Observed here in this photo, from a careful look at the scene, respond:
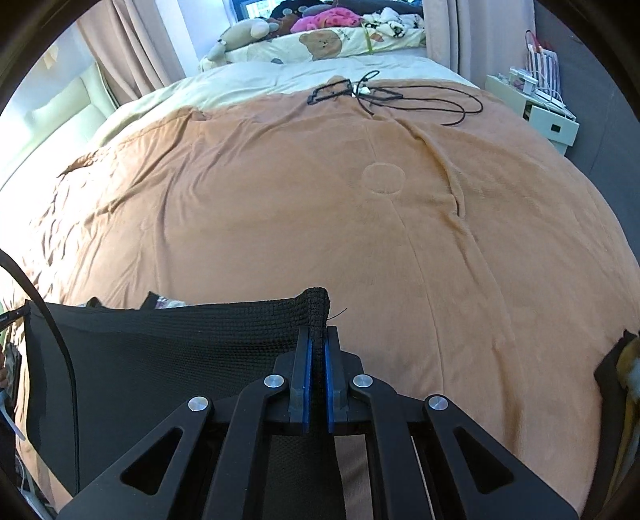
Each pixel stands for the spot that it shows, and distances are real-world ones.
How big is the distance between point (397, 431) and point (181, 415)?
0.200 feet

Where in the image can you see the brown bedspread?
(359, 223)

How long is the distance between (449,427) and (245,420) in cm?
5.7

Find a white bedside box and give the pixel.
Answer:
[536,112]

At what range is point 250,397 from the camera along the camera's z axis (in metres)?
0.069

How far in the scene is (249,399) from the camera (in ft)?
0.222

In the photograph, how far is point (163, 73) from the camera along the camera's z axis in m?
0.847

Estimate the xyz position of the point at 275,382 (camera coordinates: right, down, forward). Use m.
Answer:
(-0.013, 0.038, 0.077)

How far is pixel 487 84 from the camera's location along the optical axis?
33.69 inches

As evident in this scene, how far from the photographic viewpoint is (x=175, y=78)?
0.912 metres

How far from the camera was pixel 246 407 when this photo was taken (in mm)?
64

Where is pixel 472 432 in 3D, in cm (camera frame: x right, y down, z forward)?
(4.3, 4.6, 4.9)

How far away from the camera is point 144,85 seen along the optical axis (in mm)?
861

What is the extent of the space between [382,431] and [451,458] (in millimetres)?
20

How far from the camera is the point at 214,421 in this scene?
0.062 metres
